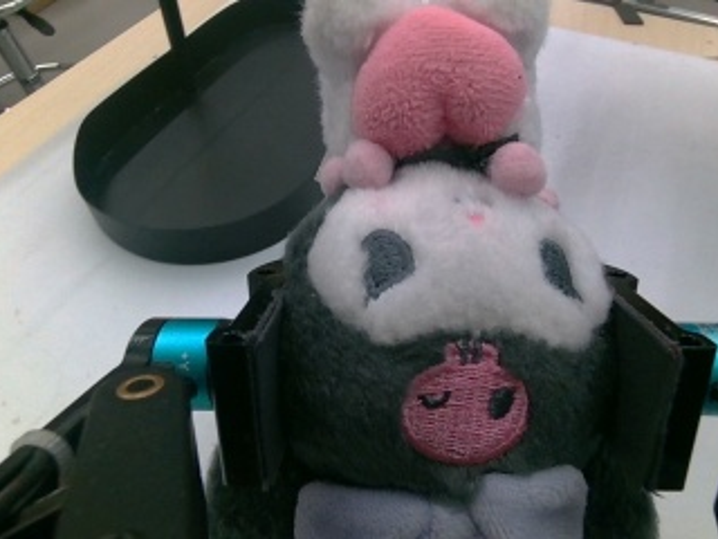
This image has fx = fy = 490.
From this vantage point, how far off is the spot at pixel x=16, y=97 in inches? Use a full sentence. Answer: Seen from the camera, the spot at pixel x=16, y=97 lies at a depth of 53.4 inches.
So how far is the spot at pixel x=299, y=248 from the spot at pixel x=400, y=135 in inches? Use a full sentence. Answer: Taking depth into account, the spot at pixel x=299, y=248 and the spot at pixel x=400, y=135 are 0.9 inches apart.
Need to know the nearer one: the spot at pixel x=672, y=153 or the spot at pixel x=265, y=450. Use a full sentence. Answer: In the comparison between the spot at pixel x=672, y=153 and the spot at pixel x=265, y=450, the closer to the camera is the spot at pixel x=265, y=450.
